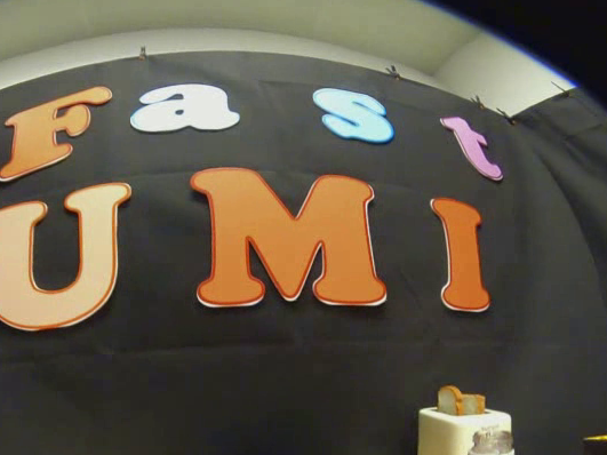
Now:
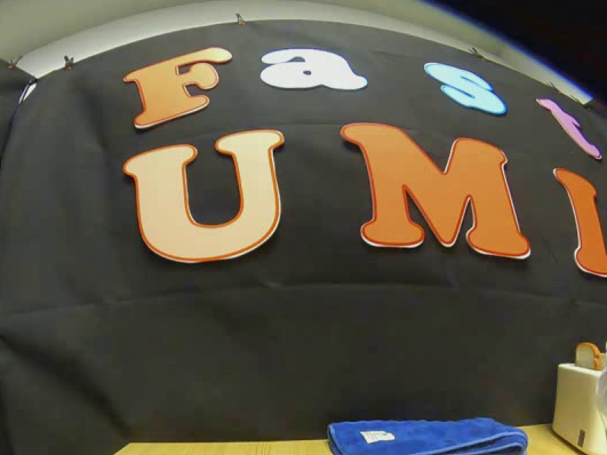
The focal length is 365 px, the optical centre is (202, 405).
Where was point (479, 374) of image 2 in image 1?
[329, 427]
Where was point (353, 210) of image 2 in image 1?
[192, 268]
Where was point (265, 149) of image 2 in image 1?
[111, 205]
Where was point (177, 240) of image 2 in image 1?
[20, 306]
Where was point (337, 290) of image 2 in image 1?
[171, 354]
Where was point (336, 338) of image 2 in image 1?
[171, 402]
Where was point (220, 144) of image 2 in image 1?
[68, 201]
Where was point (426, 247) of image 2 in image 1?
[267, 303]
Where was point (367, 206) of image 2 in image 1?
[206, 263]
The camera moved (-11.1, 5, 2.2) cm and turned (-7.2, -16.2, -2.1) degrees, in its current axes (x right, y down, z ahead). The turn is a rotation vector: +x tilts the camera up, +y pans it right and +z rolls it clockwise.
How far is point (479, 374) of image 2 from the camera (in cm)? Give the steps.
Match in image 1: (329, 427)
Lens distortion: too large to triangulate
Depth ≈ 55.2 cm
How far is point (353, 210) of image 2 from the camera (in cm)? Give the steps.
Match in image 1: (192, 268)
Lens distortion: too large to triangulate
Depth ≈ 53.1 cm
